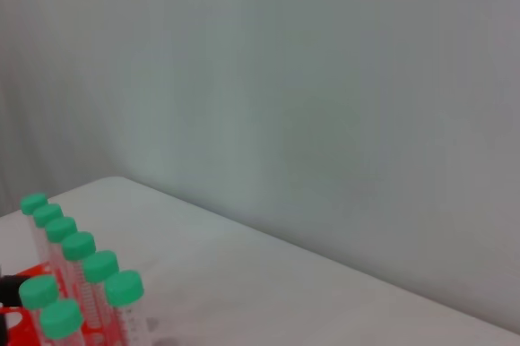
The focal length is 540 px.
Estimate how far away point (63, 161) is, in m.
0.875
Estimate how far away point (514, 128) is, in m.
0.349
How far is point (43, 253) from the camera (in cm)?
42.6
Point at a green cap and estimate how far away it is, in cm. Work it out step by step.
Pixel: (123, 287)
Edges: (118, 273), (129, 304)
Apparent size = sqrt((129 - 118)^2 + (304 - 273)^2) = 33 px
Real size: about 1.9 cm
Distance from the camera = focal length * real size / apparent size = 540 * 1.9 / 33 = 31.1 cm
